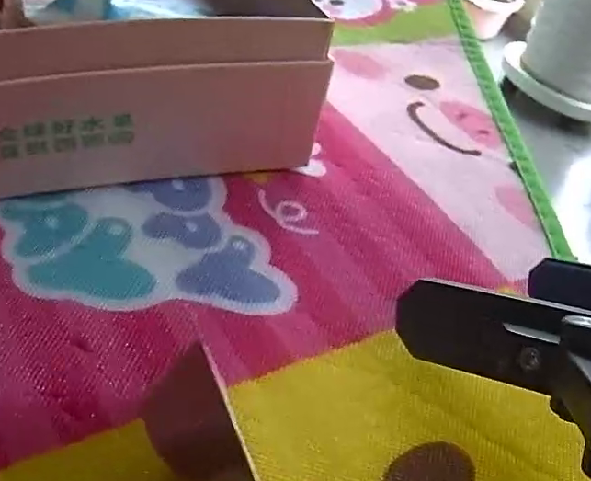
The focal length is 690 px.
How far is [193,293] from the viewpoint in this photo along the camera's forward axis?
0.741 ft

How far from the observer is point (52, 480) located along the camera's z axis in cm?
16.5

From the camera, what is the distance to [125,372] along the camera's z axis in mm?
196

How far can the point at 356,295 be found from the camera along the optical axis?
24.0 centimetres

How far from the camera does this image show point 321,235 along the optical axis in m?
0.261

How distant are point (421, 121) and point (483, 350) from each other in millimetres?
229

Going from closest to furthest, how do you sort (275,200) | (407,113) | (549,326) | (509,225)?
(549,326)
(275,200)
(509,225)
(407,113)

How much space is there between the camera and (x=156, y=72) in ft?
0.761

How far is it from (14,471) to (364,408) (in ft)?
0.343

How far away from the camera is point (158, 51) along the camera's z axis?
0.228m

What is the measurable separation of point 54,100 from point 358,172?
0.134 meters

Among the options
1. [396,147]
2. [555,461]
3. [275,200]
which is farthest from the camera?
[396,147]

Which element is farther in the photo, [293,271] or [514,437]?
[293,271]

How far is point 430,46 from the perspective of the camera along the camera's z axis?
16.96 inches

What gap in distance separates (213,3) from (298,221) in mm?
136

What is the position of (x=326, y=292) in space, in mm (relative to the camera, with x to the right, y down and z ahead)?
(11, 18, 239)

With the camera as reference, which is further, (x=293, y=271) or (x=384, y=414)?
(x=293, y=271)

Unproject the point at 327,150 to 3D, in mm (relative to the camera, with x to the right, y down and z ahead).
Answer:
(15, -41, 308)

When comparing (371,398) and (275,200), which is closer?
(371,398)

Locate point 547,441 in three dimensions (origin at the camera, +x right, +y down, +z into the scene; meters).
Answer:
(0.084, 0.062, 0.208)

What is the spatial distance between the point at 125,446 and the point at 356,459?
6.6 centimetres

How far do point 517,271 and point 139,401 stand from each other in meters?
0.163

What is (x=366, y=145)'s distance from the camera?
1.043 ft
